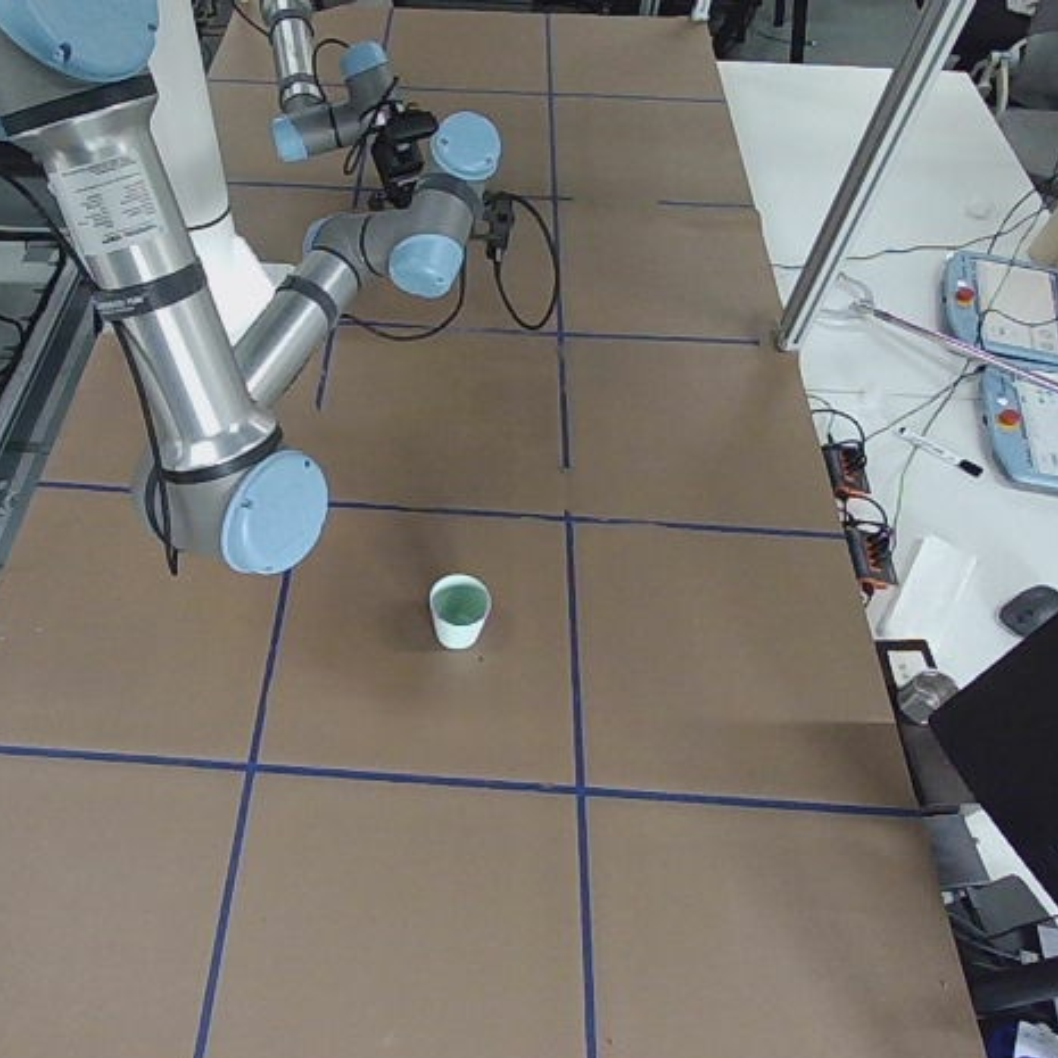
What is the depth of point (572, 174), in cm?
176.2
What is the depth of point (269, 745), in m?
1.038
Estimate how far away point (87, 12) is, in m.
0.556
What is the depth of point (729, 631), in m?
1.133
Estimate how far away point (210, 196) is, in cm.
124.9
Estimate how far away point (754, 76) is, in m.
2.185
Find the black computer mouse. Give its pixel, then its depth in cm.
(1031, 606), 122.4 cm
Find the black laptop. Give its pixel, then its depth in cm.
(1047, 738), 82.7 cm
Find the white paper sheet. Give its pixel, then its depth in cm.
(929, 601), 126.2 cm
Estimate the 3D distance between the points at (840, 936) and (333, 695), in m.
0.634
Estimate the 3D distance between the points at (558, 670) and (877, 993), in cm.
47.6
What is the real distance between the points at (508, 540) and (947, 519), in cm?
74.5
